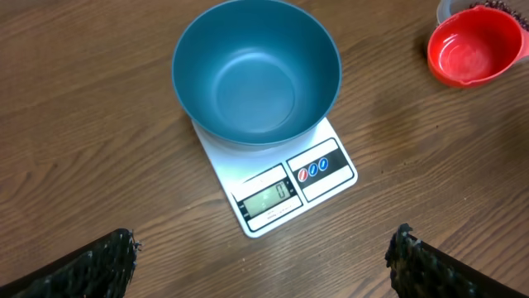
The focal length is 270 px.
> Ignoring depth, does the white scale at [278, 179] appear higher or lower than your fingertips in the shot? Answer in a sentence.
In the shot, the white scale at [278, 179] appears higher than the fingertips.
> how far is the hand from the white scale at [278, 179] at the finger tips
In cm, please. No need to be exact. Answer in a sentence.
The white scale is located 22 centimetres from the end effector's fingertips.
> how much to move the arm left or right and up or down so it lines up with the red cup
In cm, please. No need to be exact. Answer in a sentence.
For the TCP to aim directly at the red cup, the required in-plane correction is 29 centimetres to the right and 4 centimetres up.
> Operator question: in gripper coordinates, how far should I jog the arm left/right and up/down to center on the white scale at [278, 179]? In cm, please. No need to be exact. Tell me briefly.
You'd move 2 centimetres to the right and 10 centimetres down.
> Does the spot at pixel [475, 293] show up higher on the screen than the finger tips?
No.
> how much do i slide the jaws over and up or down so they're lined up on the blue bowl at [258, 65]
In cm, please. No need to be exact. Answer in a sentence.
To aim the arm at the blue bowl, jog it 1 centimetre to the left and 2 centimetres up.
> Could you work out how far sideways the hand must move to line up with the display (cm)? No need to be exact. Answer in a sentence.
For the fingers to line up with the display, the hand should shift 1 centimetre to the right.
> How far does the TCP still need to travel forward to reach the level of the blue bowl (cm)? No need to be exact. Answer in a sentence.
To be level with the blue bowl, the gripper must still advance 28 centimetres.
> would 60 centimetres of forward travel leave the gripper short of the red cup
No.
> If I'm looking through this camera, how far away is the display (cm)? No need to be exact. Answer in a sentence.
From the look of it, the display is 31 centimetres from the camera.
